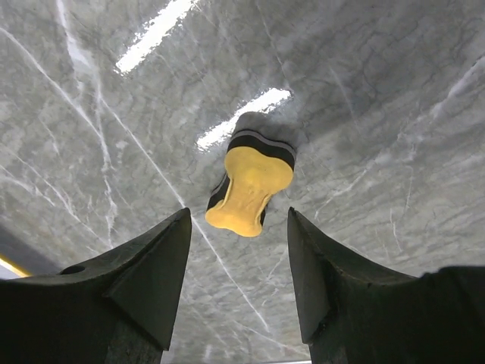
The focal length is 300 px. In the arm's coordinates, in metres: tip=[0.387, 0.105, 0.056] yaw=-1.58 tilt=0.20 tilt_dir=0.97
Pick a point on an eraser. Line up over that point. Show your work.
Eraser: at (250, 189)
Going straight down, the gripper lands at: (246, 184)
Gap right in the image: about 0.002 m
Gap up in the image: about -0.005 m
Image right, in the arm's axes = (cos(yaw), sin(yaw)) = (cos(-1.58), sin(-1.58)) = (-0.009, -1.000)
Image up, in the arm's axes = (-sin(yaw), cos(yaw)) = (1.000, -0.009)
Move = gap right * image right + gap up * image up = 0.002 * (-0.009, -1.000) + (-0.005) * (1.000, -0.009) = (-0.005, -0.002) m
Target = tip + move = (0.387, 0.105) + (-0.005, -0.002) = (0.382, 0.103) m
Distance to move = sqrt((-0.005)^2 + (-0.002)^2) = 0.005 m
Lined up already (within 0.02 m)? 0.005 < 0.02, so yes
